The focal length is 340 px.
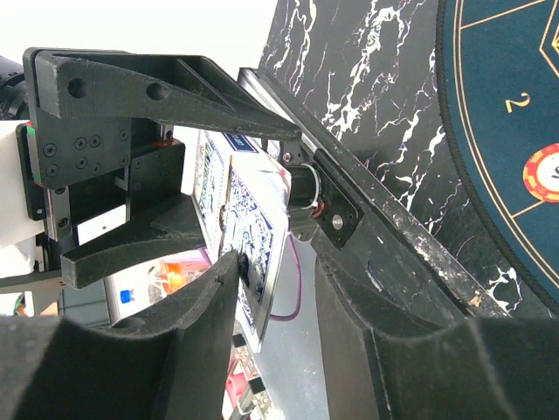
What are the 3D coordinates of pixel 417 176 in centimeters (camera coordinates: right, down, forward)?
(14.3, -3.9, 35.5)

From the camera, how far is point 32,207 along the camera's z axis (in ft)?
0.541

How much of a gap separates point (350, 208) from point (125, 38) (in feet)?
1.453

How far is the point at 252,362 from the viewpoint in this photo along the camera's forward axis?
0.763 meters

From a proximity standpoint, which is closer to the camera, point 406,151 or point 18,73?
point 18,73

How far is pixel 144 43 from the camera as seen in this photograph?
555mm

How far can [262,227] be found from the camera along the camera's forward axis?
0.131 meters

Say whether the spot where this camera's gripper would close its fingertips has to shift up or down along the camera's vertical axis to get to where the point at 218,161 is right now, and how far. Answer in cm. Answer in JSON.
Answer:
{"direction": "up", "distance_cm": 4.5}

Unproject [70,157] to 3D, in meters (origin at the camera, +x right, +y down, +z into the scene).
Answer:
(-0.098, -0.026, 0.158)

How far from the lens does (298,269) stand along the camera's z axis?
56.1 centimetres

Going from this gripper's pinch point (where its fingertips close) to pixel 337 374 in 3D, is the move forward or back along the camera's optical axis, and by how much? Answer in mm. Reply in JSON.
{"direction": "back", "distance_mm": 59}

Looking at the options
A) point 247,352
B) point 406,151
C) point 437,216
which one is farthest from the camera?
point 247,352

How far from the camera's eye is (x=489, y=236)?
29.7 centimetres

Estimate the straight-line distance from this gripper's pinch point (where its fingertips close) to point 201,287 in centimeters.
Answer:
5.4

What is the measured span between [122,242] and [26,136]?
67 millimetres

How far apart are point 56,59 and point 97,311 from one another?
8.018 feet

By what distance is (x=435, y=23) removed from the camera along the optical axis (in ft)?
1.053

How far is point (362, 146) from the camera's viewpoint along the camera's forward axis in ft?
1.367

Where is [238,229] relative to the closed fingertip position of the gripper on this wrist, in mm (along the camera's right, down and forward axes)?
(-17, -13, 2)

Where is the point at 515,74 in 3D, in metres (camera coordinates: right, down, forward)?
(0.184, -0.108, 0.264)

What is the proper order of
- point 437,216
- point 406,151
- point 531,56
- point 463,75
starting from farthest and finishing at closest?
point 406,151 → point 437,216 → point 463,75 → point 531,56

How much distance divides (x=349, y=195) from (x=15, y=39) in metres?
0.515

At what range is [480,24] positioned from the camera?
28.2cm

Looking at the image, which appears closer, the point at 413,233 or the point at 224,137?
the point at 224,137

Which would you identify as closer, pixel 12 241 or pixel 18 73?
pixel 12 241

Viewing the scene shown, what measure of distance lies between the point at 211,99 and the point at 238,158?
0.177 feet

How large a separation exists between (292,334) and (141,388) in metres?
0.583
